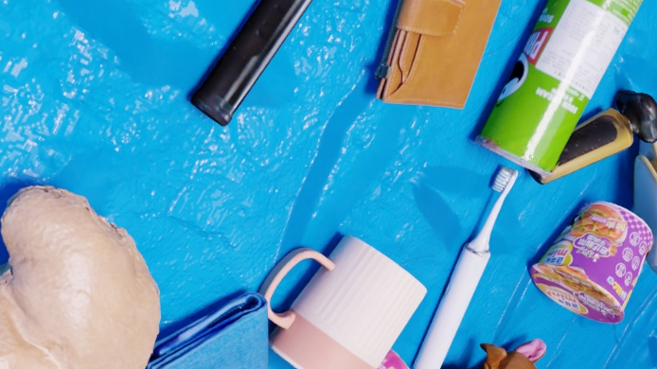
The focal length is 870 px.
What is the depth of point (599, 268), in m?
0.884
